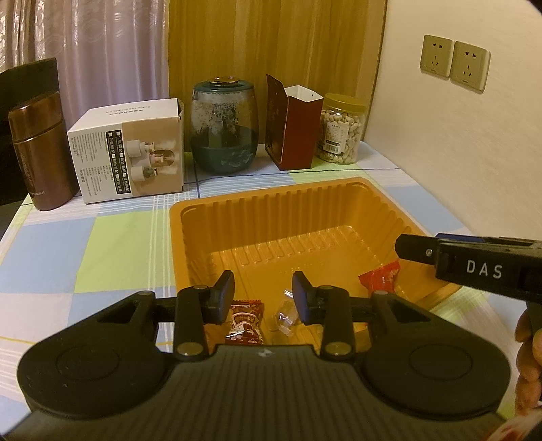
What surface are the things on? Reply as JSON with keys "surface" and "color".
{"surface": "table", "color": "white"}

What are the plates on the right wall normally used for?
They look like wall switches or sockets, used to control or supply electricity.

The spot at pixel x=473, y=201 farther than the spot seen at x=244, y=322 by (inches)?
about 5.7 inches

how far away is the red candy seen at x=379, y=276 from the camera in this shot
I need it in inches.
about 9.9 inches

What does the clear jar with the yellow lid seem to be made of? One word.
Glass

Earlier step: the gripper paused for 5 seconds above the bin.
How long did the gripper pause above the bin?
5 seconds

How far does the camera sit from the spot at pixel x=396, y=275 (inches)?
about 9.9 inches

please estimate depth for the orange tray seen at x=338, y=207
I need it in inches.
about 13.6 inches

